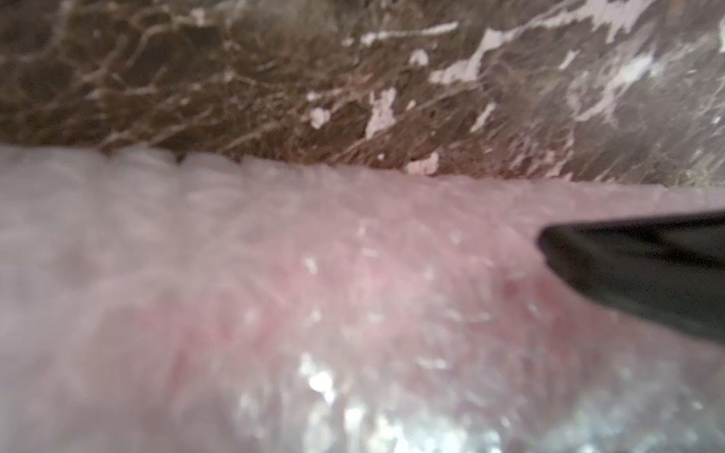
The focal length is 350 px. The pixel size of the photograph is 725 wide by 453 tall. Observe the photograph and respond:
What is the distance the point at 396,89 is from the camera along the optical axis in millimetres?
81

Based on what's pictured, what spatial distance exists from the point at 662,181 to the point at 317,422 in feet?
0.652

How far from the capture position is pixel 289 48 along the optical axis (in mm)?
63

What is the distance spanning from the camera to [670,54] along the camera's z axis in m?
0.126

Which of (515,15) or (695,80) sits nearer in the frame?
(515,15)

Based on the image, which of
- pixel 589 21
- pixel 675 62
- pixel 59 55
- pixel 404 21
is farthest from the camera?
pixel 675 62

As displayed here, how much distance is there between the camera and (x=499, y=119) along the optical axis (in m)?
0.105

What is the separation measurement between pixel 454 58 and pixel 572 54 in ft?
0.132

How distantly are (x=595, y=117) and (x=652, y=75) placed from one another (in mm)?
21

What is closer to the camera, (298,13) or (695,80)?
(298,13)

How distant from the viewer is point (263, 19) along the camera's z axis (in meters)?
0.058

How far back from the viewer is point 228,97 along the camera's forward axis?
62 mm

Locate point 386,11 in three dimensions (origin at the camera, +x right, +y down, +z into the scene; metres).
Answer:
(0.004, -0.040, 0.069)

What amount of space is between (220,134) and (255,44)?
17 millimetres

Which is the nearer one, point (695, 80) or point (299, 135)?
point (299, 135)

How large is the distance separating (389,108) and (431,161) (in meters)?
0.024

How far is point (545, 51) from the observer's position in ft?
0.319

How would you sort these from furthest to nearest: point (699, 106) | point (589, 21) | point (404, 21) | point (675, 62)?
point (699, 106)
point (675, 62)
point (589, 21)
point (404, 21)

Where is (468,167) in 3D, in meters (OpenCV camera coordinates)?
(0.031, -0.017, 0.110)

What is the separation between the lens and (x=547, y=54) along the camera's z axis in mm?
98

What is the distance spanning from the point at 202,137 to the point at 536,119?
0.096 meters

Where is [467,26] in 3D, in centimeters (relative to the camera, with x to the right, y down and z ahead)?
(2.3, -4.2, 8.1)

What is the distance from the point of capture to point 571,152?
0.133 meters
